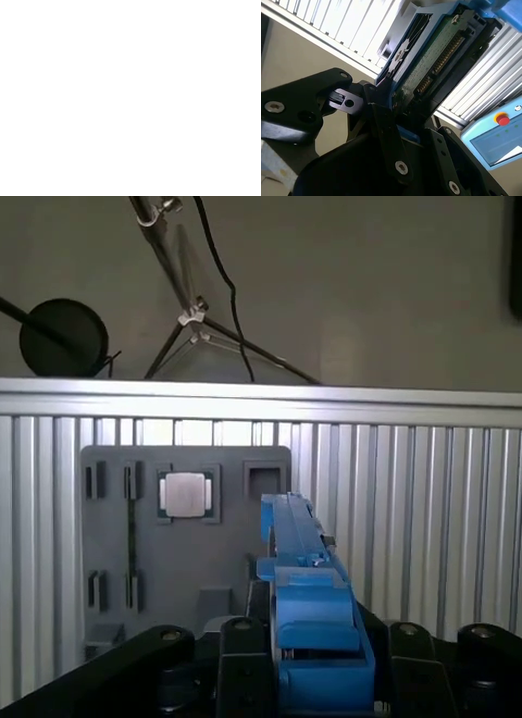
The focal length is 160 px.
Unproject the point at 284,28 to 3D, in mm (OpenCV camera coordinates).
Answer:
(-781, -506, 1169)

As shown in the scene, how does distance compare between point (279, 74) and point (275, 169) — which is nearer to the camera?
point (275, 169)

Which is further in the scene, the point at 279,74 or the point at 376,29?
the point at 279,74

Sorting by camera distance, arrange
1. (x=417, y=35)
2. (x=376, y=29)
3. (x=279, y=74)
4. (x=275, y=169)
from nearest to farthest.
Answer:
(x=275, y=169) < (x=417, y=35) < (x=376, y=29) < (x=279, y=74)

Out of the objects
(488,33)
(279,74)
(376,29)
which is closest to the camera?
(488,33)

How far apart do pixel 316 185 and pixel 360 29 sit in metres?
0.40

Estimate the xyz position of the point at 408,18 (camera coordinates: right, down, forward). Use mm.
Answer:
(40, -174, 355)

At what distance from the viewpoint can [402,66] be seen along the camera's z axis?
142 mm

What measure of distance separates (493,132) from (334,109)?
0.51 m

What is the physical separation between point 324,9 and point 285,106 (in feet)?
1.28

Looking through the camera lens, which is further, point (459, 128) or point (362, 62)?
point (459, 128)

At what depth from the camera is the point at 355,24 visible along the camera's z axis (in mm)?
392

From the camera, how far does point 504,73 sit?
0.41m

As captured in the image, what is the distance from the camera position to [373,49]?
0.42 m

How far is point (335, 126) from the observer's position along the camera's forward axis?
1.59 m

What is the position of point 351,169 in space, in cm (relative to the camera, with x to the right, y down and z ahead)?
(-1.6, 2.9, 6.4)

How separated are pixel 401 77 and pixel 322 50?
1272 millimetres

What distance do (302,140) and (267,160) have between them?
0.01 meters

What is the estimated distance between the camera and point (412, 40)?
6.08 inches

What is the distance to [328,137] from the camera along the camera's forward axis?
1684 mm

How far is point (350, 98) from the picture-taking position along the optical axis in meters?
0.11

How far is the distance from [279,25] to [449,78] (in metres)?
1.45

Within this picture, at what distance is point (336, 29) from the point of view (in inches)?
15.80
